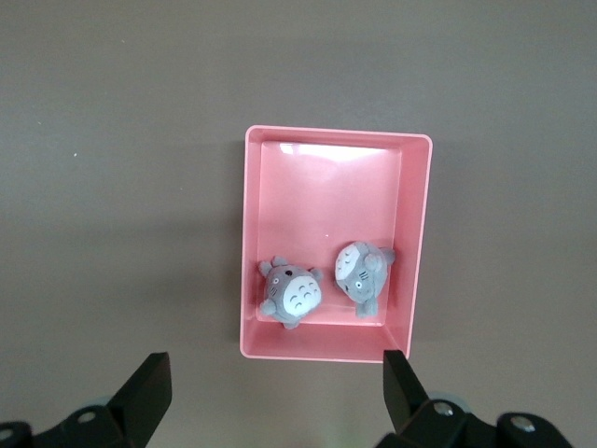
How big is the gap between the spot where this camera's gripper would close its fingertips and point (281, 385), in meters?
0.513

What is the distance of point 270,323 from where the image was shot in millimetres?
604

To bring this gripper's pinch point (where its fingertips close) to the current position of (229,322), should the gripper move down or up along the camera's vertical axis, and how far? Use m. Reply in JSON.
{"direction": "down", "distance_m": 0.103}

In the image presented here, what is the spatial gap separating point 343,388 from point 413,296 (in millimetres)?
241

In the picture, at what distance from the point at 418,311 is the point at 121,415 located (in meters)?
0.563

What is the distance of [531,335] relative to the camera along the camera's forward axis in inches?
24.24

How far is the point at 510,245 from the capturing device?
0.588 m

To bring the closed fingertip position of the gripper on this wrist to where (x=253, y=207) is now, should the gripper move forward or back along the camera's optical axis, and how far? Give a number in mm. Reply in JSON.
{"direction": "forward", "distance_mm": 368}

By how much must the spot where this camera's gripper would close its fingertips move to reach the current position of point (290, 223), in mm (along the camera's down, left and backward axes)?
(-63, 5, -417)

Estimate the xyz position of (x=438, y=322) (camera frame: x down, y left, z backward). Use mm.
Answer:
(165, -235, -610)

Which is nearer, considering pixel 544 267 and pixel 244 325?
pixel 244 325

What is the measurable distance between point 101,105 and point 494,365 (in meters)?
0.775

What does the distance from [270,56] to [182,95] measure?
14.5 centimetres

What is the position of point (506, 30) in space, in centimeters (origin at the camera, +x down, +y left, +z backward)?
(-29.1, -30.6, -53.3)

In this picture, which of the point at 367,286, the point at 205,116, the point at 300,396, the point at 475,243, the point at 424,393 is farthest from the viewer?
the point at 300,396

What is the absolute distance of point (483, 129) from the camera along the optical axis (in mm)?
556

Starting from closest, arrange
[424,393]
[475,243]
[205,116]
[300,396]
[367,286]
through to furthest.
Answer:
1. [424,393]
2. [367,286]
3. [205,116]
4. [475,243]
5. [300,396]

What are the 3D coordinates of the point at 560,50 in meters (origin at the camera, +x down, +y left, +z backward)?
(-0.262, -0.390, -0.538)

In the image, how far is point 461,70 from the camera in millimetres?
542

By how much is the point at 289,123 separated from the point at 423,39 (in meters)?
0.234

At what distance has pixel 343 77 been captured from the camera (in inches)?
21.35

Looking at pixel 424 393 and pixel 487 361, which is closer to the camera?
pixel 424 393

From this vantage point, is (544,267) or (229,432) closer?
(544,267)

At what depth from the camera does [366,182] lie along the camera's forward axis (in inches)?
22.42

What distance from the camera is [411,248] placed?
513 millimetres

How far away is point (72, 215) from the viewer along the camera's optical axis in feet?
1.879

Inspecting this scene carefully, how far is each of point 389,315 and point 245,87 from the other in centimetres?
42.7
